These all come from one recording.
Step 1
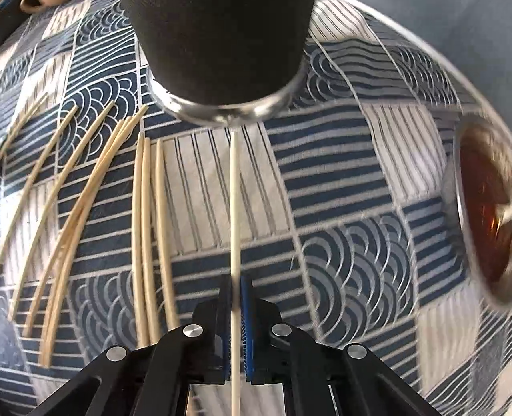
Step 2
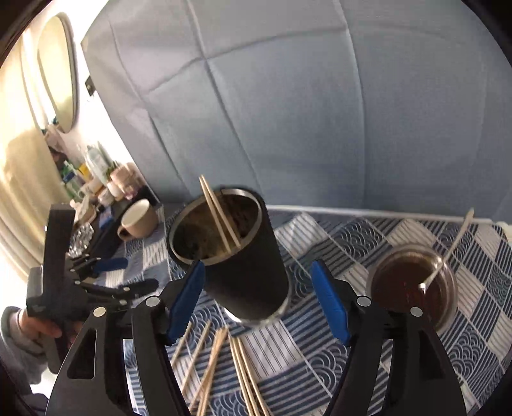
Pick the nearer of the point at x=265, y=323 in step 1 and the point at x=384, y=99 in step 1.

The point at x=265, y=323 in step 1.

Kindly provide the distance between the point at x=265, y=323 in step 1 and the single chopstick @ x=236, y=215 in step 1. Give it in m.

0.054 meters.

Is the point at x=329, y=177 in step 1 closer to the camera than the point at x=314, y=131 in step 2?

Yep.

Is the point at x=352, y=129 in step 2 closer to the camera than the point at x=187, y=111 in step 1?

Nope.

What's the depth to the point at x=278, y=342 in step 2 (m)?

0.219 meters.

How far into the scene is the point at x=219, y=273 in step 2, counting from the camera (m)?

0.157 meters.

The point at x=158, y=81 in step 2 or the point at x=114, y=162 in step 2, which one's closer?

The point at x=158, y=81 in step 2.

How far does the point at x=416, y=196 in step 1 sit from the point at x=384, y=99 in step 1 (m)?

0.070 meters.

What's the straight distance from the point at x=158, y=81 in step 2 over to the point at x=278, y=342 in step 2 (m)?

0.467 meters.

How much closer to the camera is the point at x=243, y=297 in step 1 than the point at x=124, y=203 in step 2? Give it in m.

0.418 meters.

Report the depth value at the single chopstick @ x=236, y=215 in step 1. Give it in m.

0.119 meters.

